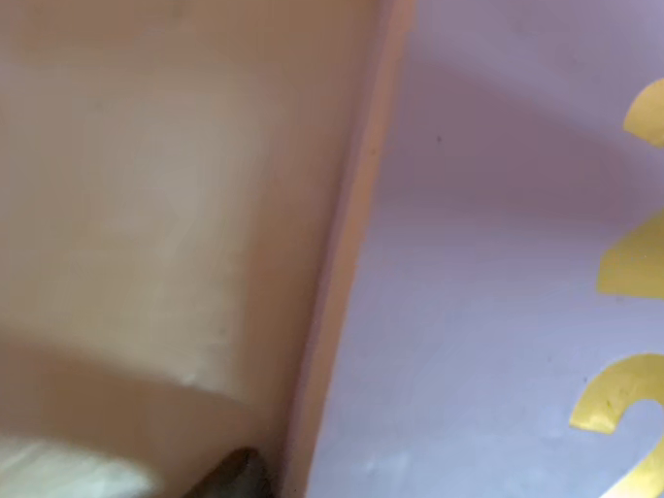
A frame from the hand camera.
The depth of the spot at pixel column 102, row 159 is 0.09 metres.
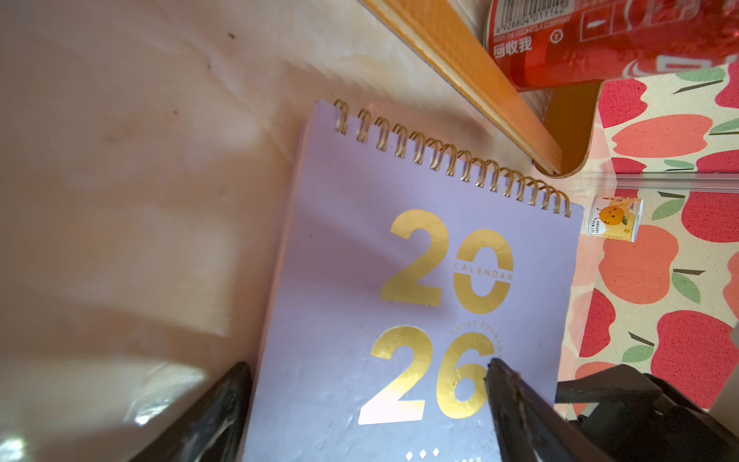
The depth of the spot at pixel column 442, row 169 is 0.11 metres.
